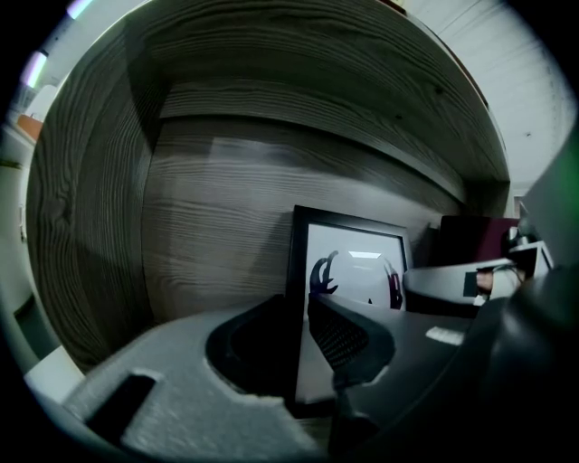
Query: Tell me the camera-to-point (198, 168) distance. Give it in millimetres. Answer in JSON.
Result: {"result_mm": 125}
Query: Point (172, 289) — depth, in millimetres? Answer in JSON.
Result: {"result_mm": 127}
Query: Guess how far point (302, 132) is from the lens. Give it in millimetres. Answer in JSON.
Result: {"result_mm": 138}
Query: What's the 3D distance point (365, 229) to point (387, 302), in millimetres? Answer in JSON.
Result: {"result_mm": 83}
